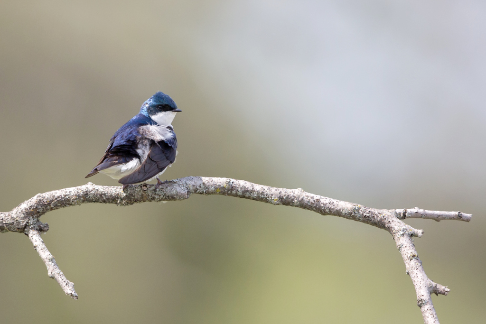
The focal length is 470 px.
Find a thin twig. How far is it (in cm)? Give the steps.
Position in the image: (432, 215)
Opposite edges: (395, 211), (471, 217)
Apparent span = sqrt((471 - 395)^2 + (217 - 211)^2) = 76 px
Physical span ≈ 5.5 cm
Depth = focal length * physical span / apparent span = 470 * 5.5 / 76 = 34.0 cm
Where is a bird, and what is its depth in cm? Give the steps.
Position in the image: (142, 144)
Opposite edges: (116, 179), (174, 102)
Apparent span = sqrt((174 - 116)^2 + (179 - 102)^2) = 96 px
Physical span ≈ 8.3 cm
Depth = focal length * physical span / apparent span = 470 * 8.3 / 96 = 40.6 cm
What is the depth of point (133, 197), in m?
0.37
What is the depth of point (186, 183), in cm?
37.6
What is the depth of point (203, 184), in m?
0.38
